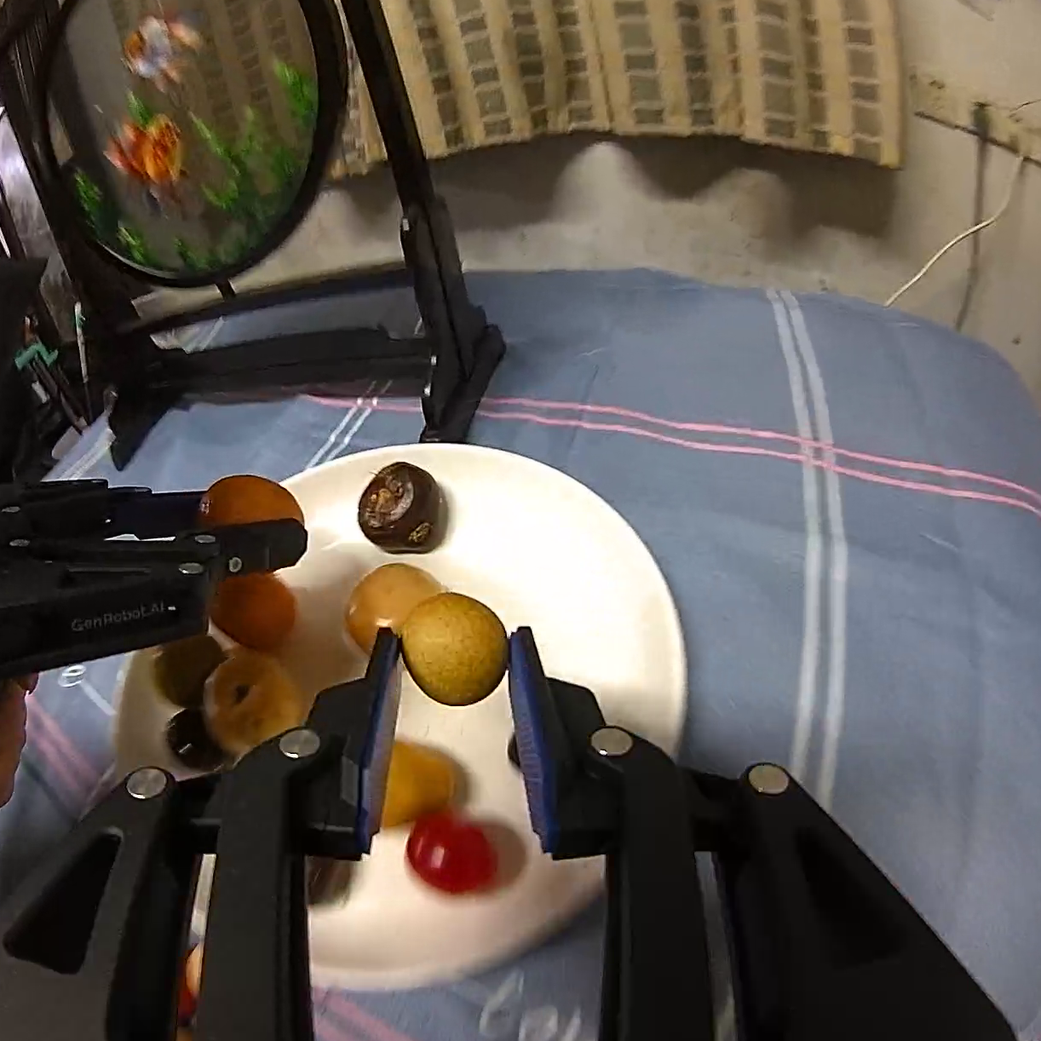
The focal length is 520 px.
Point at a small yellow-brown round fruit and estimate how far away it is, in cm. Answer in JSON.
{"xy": [452, 633], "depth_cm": 11.4}
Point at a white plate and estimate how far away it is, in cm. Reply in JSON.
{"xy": [532, 544], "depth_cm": 24.0}
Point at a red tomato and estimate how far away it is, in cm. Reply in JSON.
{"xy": [452, 856], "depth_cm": 14.0}
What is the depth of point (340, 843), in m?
0.06
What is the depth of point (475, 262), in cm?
96.5
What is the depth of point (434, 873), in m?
0.14
